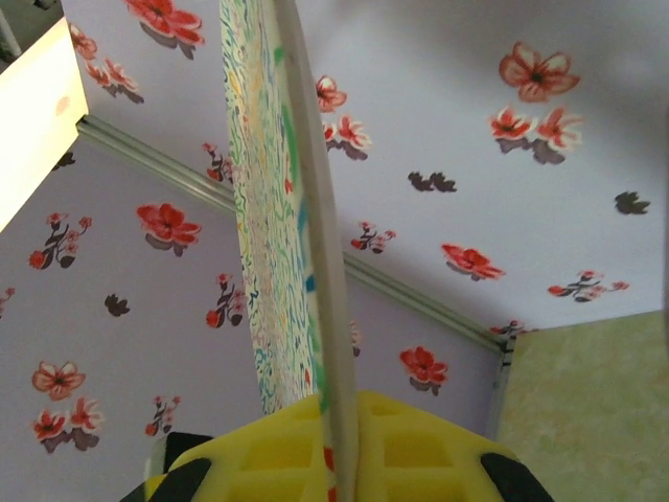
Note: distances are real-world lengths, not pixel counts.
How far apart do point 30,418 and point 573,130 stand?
0.808 m

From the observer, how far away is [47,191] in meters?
0.689

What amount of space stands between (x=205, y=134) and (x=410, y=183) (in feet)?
1.104

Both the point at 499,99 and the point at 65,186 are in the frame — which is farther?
the point at 65,186

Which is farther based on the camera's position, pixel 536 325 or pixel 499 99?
pixel 536 325

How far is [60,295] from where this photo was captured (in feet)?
2.147

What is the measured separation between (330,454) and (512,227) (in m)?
0.572

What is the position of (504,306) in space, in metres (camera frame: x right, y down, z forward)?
(0.320, 0.106, 0.778)

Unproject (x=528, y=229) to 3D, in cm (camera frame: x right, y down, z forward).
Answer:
(26.7, -3.1, 56.6)

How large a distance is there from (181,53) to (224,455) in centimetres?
57.2

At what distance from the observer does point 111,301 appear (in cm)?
67.9

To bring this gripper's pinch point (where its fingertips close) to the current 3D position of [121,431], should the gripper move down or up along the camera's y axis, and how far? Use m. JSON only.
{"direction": "down", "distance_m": 0.245}

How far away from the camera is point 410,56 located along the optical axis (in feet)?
1.348

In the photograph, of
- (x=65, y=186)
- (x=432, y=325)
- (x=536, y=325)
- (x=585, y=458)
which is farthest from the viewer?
(x=432, y=325)

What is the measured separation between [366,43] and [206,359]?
0.558 metres

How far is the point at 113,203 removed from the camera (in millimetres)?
721

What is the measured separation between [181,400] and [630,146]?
70.9 centimetres

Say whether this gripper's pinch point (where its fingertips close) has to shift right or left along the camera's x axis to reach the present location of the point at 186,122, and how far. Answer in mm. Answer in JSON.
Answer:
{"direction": "left", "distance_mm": 241}

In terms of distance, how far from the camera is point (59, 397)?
614 millimetres

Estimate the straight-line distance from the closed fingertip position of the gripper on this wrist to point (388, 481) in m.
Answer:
0.036

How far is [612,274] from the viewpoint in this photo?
576 millimetres

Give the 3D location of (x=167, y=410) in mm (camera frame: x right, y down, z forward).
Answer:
(-278, 260, 662)

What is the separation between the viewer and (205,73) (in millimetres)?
536

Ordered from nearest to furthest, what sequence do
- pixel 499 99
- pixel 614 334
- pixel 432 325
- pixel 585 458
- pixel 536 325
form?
1. pixel 499 99
2. pixel 585 458
3. pixel 614 334
4. pixel 536 325
5. pixel 432 325

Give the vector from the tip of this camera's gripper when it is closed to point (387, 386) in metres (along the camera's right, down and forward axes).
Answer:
(0.098, 0.231, 0.717)

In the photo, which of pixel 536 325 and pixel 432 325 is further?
pixel 432 325

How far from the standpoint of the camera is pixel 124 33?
52.7cm
